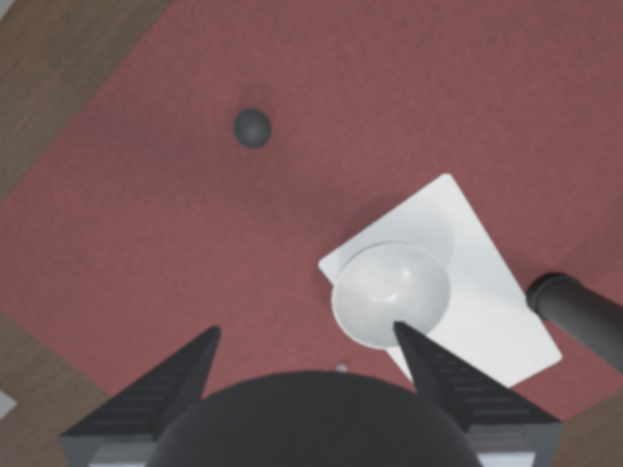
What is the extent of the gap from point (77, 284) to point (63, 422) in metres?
1.728

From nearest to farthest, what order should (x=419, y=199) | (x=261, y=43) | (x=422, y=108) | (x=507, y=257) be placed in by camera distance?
(x=261, y=43)
(x=422, y=108)
(x=419, y=199)
(x=507, y=257)

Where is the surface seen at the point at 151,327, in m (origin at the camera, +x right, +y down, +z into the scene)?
(-0.310, 0.180, 0.536)

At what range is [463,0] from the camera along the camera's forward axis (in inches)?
15.75

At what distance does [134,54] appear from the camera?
1.335 feet

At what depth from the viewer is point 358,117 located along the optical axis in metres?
0.439

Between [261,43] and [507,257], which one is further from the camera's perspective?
[507,257]

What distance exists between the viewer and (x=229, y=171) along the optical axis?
45.7cm

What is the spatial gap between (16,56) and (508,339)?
1817mm

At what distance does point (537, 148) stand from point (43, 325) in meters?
0.928

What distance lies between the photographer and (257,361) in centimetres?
56.2

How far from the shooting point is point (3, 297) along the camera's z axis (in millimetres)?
512

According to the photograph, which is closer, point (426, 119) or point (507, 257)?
point (426, 119)

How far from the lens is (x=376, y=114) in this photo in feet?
1.439

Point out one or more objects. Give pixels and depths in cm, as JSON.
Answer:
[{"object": "ball", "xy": [251, 128], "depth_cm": 38.7}, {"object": "bowl", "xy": [390, 293], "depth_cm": 52.0}]

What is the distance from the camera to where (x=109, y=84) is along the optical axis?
0.417 metres

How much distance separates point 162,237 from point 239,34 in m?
0.342

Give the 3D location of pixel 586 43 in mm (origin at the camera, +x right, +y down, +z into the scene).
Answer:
(391, -271, 419)
